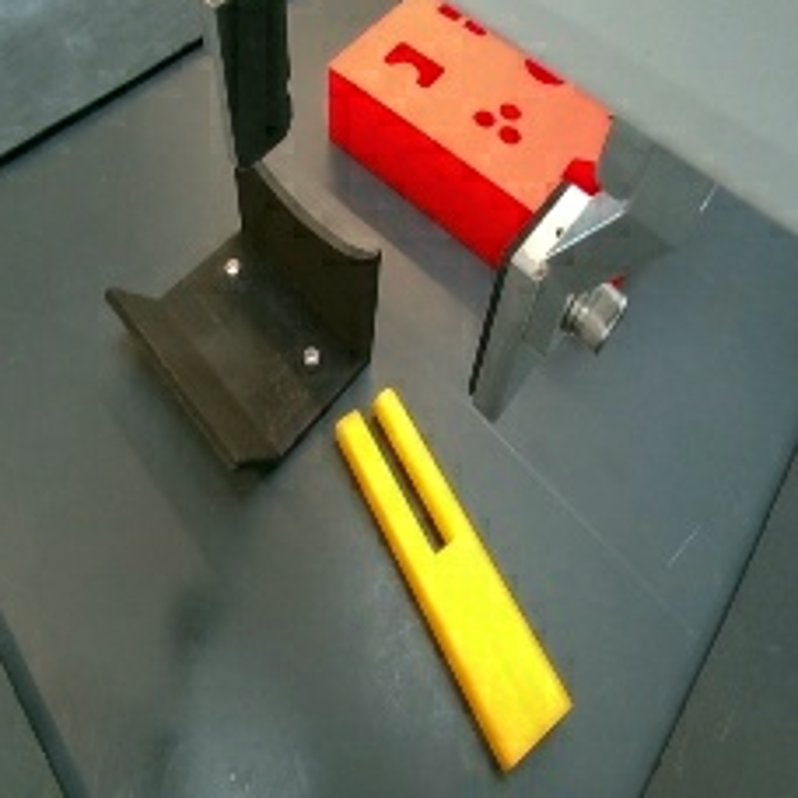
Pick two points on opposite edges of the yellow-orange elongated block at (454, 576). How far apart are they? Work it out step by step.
Physical span ≈ 3.8 cm
Opposite edges: (418, 595), (487, 560)
Span in the image = sqrt((487 - 418)^2 + (595 - 560)^2) = 77 px
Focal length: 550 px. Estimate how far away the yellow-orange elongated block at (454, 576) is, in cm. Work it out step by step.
Distance from the camera = focal length * physical span / span in the image = 550 * 3.8 / 77 = 27.1 cm
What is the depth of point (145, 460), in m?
0.31
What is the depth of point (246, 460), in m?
0.28
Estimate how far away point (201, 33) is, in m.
0.49
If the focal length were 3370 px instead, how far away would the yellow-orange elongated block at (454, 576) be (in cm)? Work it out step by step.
Distance from the camera = focal length * physical span / span in the image = 3370 * 3.8 / 77 = 166.3 cm
